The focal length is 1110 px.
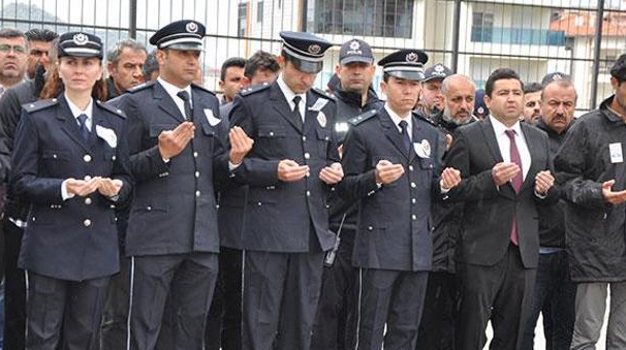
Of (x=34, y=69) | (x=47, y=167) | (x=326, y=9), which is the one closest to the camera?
(x=47, y=167)

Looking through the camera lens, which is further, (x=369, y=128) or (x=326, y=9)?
(x=326, y=9)

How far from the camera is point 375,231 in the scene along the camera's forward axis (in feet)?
21.7

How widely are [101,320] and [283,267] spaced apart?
1.14 m

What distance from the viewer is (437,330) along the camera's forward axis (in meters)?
7.50

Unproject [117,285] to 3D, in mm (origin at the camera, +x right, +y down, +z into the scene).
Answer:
(-1203, 679, 6836)

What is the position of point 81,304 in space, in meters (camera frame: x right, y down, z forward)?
(-1.22, 0.68, 5.84)

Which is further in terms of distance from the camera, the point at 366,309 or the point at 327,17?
the point at 327,17

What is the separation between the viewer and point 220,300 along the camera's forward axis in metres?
7.22

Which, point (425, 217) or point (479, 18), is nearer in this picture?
point (425, 217)

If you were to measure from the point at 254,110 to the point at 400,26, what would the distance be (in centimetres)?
1684

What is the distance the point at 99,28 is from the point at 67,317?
6.60 m

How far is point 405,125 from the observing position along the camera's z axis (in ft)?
22.2

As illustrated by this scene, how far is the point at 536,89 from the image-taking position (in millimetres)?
8384

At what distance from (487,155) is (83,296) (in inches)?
101

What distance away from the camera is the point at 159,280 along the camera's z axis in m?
6.09

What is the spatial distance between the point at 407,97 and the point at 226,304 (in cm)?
175

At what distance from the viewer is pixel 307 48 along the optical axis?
253 inches

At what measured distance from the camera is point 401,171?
639cm

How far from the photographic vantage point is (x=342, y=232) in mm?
7388

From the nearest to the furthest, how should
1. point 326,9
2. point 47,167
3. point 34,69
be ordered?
point 47,167 → point 34,69 → point 326,9

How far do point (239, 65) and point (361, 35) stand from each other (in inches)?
388

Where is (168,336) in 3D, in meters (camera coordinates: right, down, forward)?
(-0.82, 0.91, 6.30)
